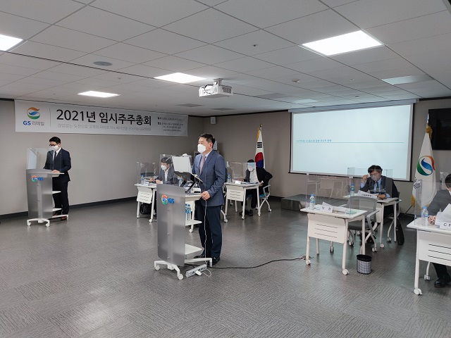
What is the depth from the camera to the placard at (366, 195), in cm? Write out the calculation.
Opposite edges: (357, 192), (377, 197)
Actual span parallel to the image plane: about 35.3 cm
Span in pixels = sqrt((377 - 357)^2 + (197 - 192)^2) = 21 px
Focal length: about 310 px
Distance from the camera = focal length * actual span / span in pixels = 310 * 35.3 / 21 = 521.1 cm
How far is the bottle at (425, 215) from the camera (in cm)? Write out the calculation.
Opposite edges: (424, 206), (424, 225)
Actual span parallel to the image plane: about 21.4 cm
Span in pixels = 225 - 206 = 19 px
Distance from the camera = focal length * actual span / span in pixels = 310 * 21.4 / 19 = 349.2 cm
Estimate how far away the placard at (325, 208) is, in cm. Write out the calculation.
Opposite edges: (319, 209), (332, 210)
Actual span parallel to the image plane: about 17.9 cm
Span in pixels = sqrt((332 - 319)^2 + (210 - 209)^2) = 13 px
Distance from the camera = focal length * actual span / span in pixels = 310 * 17.9 / 13 = 426.8 cm
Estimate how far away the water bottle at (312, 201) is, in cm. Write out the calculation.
Opposite edges: (312, 194), (312, 209)
Actual span parallel to the image plane: about 21.7 cm
Span in pixels = 209 - 194 = 15 px
Distance from the camera = focal length * actual span / span in pixels = 310 * 21.7 / 15 = 448.5 cm
